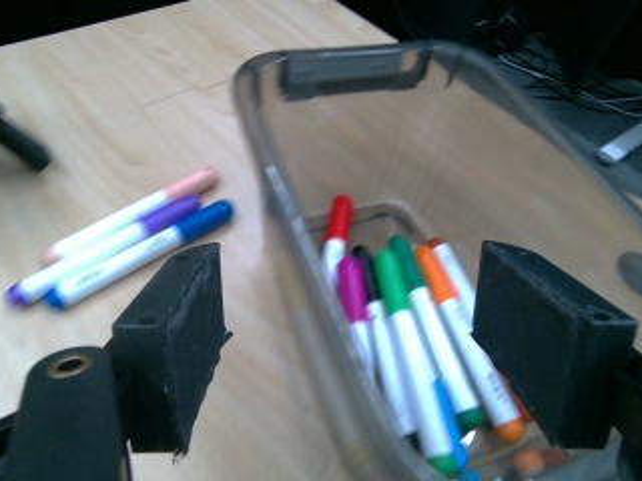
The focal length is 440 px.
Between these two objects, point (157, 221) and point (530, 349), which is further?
point (157, 221)

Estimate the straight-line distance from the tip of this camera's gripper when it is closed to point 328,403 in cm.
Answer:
15.7

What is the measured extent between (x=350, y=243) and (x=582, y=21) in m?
1.72

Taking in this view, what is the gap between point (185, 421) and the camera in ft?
0.24

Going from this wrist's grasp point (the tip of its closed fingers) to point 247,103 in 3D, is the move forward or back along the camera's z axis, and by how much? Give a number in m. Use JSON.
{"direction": "forward", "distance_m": 0.100}

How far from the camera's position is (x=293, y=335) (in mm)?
280

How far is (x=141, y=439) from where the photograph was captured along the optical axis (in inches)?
2.77

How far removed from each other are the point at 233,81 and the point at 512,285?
0.18 m

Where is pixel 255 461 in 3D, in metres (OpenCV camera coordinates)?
(-0.035, 0.120, 0.234)

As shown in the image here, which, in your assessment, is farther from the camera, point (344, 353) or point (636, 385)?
point (344, 353)

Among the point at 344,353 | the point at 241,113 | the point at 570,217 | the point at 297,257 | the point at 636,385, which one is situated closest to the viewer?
the point at 636,385

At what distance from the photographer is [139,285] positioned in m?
0.29

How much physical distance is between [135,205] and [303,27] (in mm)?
326

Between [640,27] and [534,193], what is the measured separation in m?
1.90

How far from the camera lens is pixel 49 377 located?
2.37 inches

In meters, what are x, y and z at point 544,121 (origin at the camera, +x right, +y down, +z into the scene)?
(0.122, -0.065, 0.239)

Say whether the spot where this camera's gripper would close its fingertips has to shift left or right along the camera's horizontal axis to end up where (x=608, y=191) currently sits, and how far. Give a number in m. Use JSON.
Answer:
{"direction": "right", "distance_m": 0.132}

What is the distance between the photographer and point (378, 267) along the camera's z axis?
0.946 feet

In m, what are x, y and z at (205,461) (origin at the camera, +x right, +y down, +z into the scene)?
(-0.062, 0.119, 0.231)

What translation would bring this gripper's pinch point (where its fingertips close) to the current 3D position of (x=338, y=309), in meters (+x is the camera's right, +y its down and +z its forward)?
(-0.001, 0.017, 0.038)

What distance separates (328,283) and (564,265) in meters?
0.16

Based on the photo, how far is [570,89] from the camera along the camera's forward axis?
63.63 inches

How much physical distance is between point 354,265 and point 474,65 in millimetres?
146

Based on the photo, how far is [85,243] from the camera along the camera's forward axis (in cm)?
28.4

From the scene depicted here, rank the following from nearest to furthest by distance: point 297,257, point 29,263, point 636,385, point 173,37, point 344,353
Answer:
point 636,385
point 344,353
point 297,257
point 29,263
point 173,37

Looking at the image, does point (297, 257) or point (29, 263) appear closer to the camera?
point (297, 257)

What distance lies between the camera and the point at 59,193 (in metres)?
0.32
